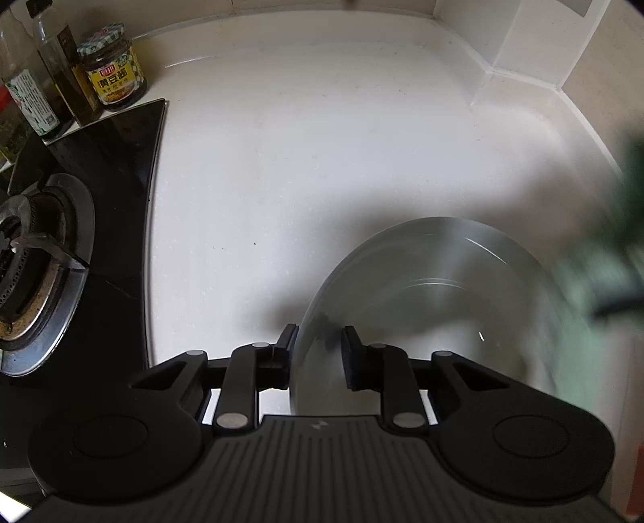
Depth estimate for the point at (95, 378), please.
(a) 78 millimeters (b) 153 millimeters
b
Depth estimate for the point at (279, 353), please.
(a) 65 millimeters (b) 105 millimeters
b
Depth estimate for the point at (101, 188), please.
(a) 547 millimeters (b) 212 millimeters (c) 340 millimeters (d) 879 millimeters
b
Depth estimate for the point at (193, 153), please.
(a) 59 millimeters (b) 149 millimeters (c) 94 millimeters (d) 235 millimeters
d
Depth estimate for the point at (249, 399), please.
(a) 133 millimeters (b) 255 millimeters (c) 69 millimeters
c
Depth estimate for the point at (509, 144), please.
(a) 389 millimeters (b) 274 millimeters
b
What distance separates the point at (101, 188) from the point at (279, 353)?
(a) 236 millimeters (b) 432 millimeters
a
